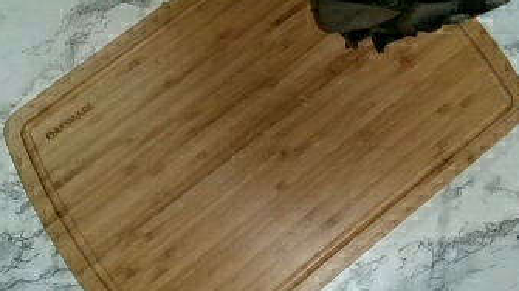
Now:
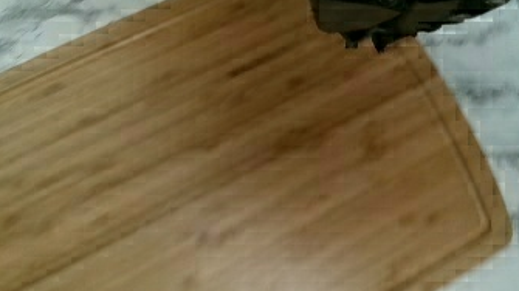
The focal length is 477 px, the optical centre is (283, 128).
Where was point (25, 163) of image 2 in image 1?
[129, 124]
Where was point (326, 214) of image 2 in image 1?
[377, 118]
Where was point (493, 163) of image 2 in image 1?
[506, 52]
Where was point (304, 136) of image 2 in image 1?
[346, 60]
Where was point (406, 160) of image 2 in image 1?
[434, 63]
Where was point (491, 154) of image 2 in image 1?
[504, 45]
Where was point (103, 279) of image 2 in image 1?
[213, 199]
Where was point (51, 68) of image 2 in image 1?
[129, 47]
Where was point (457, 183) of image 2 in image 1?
[479, 73]
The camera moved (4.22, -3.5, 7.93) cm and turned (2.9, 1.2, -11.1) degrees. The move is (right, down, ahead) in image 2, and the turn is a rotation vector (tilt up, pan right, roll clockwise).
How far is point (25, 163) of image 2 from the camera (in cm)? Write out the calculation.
Same point in image 1: (129, 124)
Lens distortion: small
Without the rotation = (129, 124) rotated by (-2.9, -1.2, 11.1) degrees = (119, 117)
Parallax in x = 119 - 25 = 94 px
Pixels from centre = 119 - 283 = -164 px
Depth = (focal length * move right - pixels from centre * move ahead) / parallax = (477 * 4.22 - (-164) * 7.93) / 94 = (2012.94 - (-1300.52)) / 94 = 3313.46 / 94 = 35.2 cm
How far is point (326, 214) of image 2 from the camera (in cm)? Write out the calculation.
Same point in image 1: (377, 118)
Lens distortion: small
Without the rotation = (377, 118) rotated by (-2.9, -1.2, 11.1) degrees = (365, 159)
Parallax in y = 159 - 214 = -55 px
Pixels from centre = 159 - 128 = 31 px
Depth = (focal length * move down - pixels from centre * move ahead) / parallax = (477 * (-3.5) - 31 * 7.93) / (-55) = (-1669.5 - 245.83) / (-55) = -1915.33 / (-55) = 34.8 cm
